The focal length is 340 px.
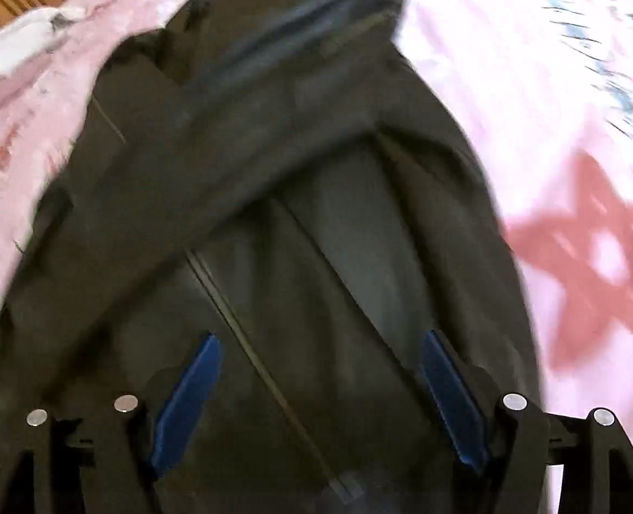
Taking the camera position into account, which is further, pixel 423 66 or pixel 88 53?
pixel 88 53

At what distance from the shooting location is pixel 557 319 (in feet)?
0.548

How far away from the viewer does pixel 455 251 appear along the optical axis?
185 mm

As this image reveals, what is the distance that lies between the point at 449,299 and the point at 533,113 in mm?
186

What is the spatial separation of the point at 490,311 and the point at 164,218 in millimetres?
230

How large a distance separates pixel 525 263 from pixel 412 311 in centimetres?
8.4

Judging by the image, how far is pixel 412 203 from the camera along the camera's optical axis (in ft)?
0.648

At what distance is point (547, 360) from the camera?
0.161 m

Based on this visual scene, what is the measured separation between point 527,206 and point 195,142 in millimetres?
254

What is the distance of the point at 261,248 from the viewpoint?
0.210m

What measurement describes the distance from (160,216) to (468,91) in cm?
27.2

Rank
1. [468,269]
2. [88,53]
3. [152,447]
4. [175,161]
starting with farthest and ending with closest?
[88,53] > [175,161] > [468,269] > [152,447]

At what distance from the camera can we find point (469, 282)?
17.9 centimetres

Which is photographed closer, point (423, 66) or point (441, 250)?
point (441, 250)

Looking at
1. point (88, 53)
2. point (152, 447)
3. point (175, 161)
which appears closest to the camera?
point (152, 447)

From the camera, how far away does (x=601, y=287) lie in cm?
16.5

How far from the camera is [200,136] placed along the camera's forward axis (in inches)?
9.50

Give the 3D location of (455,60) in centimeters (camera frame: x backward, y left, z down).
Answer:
(-25.2, -13.1, -18.4)

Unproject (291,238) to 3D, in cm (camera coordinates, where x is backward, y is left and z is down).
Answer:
(-20.6, 1.6, -1.1)

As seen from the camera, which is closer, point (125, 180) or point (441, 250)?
point (441, 250)

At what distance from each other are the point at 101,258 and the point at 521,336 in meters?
0.310

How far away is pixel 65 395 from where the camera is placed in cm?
21.7

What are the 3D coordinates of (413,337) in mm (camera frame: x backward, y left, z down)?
(-176, -54, 45)
